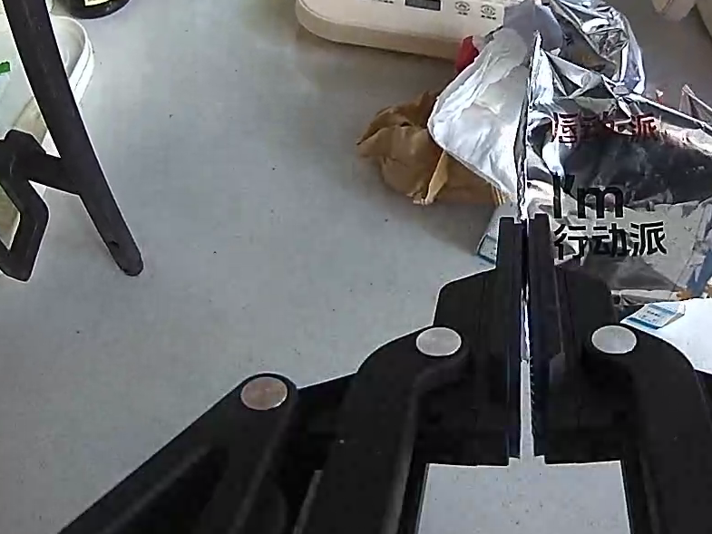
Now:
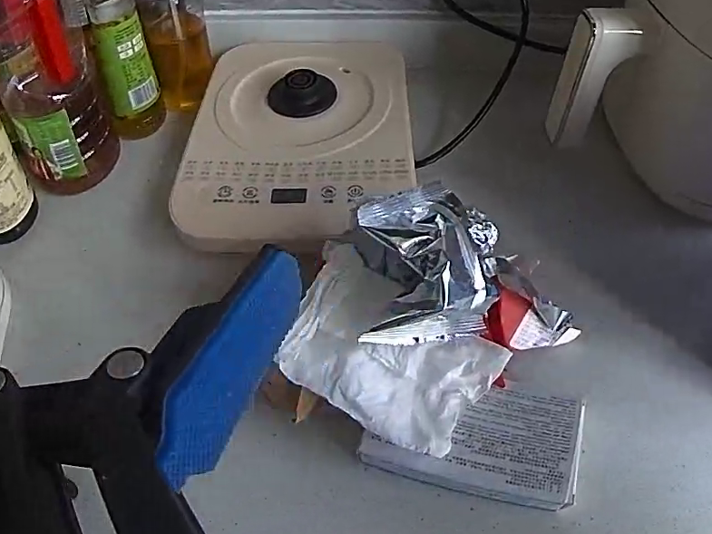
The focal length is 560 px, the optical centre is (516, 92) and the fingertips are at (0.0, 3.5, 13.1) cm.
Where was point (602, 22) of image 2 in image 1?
out of view
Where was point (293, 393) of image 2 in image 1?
[424, 171]
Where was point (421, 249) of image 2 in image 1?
[600, 30]
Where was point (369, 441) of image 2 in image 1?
[500, 222]
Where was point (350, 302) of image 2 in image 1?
[506, 83]
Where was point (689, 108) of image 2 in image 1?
out of view
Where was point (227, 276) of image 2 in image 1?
[343, 70]
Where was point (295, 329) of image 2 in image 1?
[452, 97]
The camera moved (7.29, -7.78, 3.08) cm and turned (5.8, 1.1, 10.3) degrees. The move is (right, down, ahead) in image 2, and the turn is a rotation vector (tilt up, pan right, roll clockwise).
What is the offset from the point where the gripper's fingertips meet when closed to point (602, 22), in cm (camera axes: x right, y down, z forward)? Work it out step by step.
Match in image 1: out of view, so can't triangulate
Depth ~ 37.6 cm
Right of the camera ~ 5.9 cm
Down from the camera ~ -4.8 cm
From the fingertips = (right, down, depth) - fingertips = (5.9, -4.8, 37.6) - (0.0, 3.5, 13.1) = (5.9, -8.3, 24.5) cm
Between the fingers? no
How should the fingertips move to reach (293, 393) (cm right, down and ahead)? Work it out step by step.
Match in image 1: (424, 171)
Lens distortion: too large to triangulate
Depth ~ 24.0 cm
Right of the camera ~ -11.4 cm
Down from the camera ~ 15.4 cm
From the fingertips = (right, down, depth) - fingertips = (-11.4, 15.4, 24.0) - (0.0, 3.5, 13.1) = (-11.4, 11.9, 10.9) cm
Between the fingers? no
